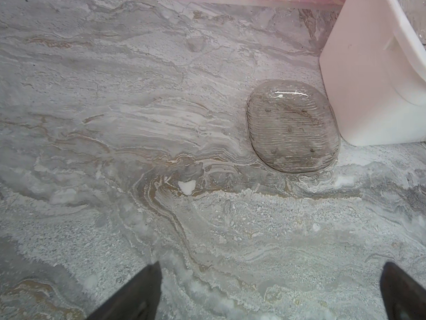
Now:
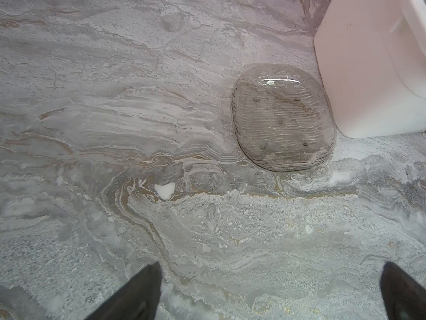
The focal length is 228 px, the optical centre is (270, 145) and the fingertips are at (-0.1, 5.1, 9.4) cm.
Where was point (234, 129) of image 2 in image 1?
[249, 135]
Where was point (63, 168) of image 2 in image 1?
[101, 165]
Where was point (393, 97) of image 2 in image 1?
[389, 105]
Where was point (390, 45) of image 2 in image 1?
[383, 60]
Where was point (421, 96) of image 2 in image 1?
[414, 103]
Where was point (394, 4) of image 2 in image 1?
[385, 26]
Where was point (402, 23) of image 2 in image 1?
[393, 42]
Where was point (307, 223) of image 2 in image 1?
[315, 221]
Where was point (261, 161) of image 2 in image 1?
[272, 164]
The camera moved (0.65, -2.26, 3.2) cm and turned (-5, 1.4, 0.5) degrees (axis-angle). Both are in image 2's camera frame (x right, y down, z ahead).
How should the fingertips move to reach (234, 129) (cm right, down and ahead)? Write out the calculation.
In image 1: (249, 135)
Lens distortion: small
Without the rotation = (249, 135) rotated by (5, -1.4, -0.5) degrees = (243, 115)
Parallax in y = 115 - 129 = -14 px
Pixels from centre = 115 - 145 = -30 px
Depth = (focal length · move down - pixels from centre · move ahead) / parallax = (228 · (-2.26) - (-30) · 3.2) / (-14) = (-515.28 - (-96)) / (-14) = -419.28 / (-14) = 29.9 cm
Right of the camera = (x - centre x) · depth / focal length = (234 - 270) · 29.9 / 228 = -4.7 cm
Down from the camera = (y - centre y) · depth / focal length = (129 - 145) · 29.9 / 228 = -2.1 cm
From the fingertips = (right, down, depth) - fingertips = (-4.7, -2.1, 29.9) - (-0.1, 5.1, 9.4) = (-4.6, -7.2, 20.5) cm
Between the fingers? no
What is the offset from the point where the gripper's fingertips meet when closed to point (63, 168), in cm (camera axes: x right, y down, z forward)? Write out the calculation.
In image 1: (101, 165)
Lens distortion: small
Without the rotation = (101, 165) rotated by (5, -1.4, -0.5) degrees = (93, 147)
Parallax in x = 93 - 63 = 30 px
Pixels from centre = 93 - 270 = -177 px
Depth = (focal length · move right - pixels from centre · move ahead) / parallax = (228 · 0.65 - (-177) · 3.2) / 30 = (148.2 - (-566.4)) / 30 = 714.6 / 30 = 23.8 cm
Right of the camera ≈ -21.8 cm
Down from the camera ≈ 2.3 cm
From the fingertips = (right, down, depth) - fingertips = (-21.8, 2.3, 23.8) - (-0.1, 5.1, 9.4) = (-21.7, -2.8, 14.4) cm
Between the fingers? no
